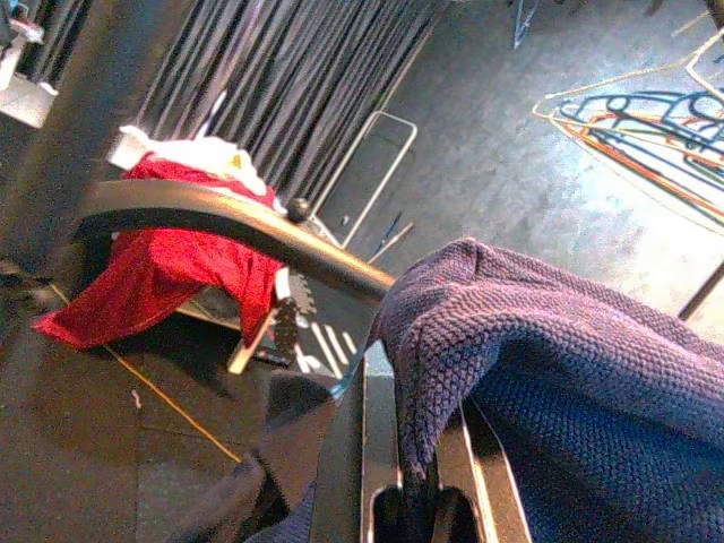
depth reading for point [660, 397]:
7.5 centimetres
distance from camera to point [350, 439]:
7.2 centimetres
point [665, 432] range from camera:
8.2 centimetres
lens-to-point [401, 482] distance:
6.6 centimetres
camera distance difference point [60, 147] vs point [423, 480]:
9.7 centimetres
camera range to point [662, 362]:
7.6 centimetres
point [401, 482] distance from point [665, 432]:
5.2 centimetres
